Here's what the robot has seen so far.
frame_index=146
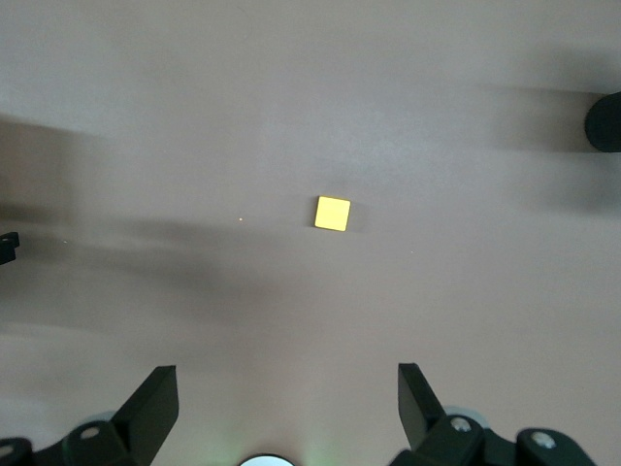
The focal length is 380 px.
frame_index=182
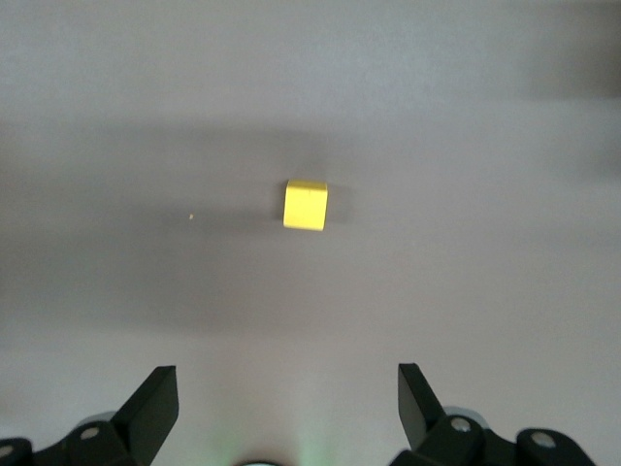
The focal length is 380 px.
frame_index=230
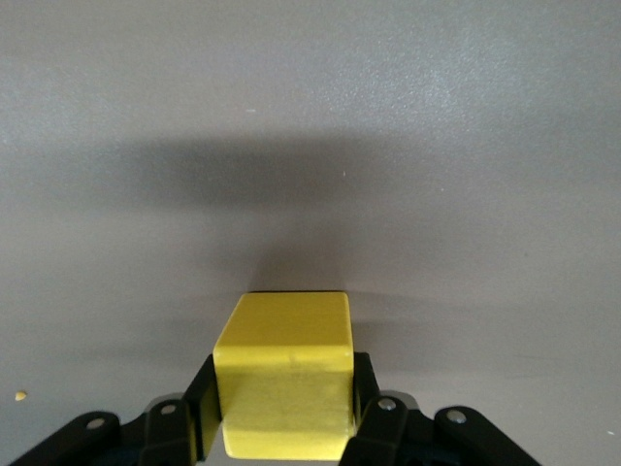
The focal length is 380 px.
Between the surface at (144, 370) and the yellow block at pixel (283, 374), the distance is 0.105m.
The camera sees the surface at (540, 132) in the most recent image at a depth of 0.149m.
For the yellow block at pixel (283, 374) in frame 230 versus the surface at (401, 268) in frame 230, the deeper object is the surface at (401, 268) in frame 230.
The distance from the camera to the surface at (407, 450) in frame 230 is 0.102m.
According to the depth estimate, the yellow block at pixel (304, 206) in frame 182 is 0.453m from the camera.
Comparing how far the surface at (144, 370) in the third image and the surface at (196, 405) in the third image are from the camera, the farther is the surface at (144, 370) in the third image.
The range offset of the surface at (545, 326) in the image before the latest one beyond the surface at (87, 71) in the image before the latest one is 0.103m.
